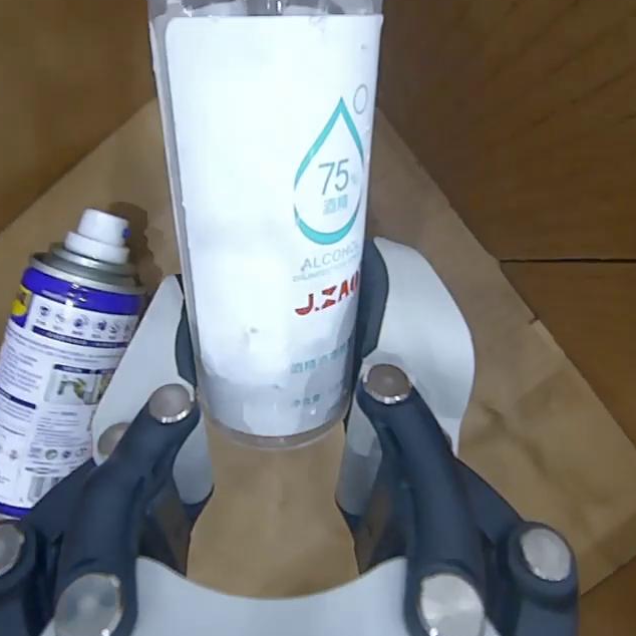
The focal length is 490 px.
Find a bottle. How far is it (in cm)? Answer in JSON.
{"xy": [268, 151], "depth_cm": 7.6}
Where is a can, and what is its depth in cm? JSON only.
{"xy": [51, 372], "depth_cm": 16.3}
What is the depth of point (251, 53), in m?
0.070
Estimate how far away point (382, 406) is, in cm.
8.0
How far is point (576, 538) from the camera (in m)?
0.206
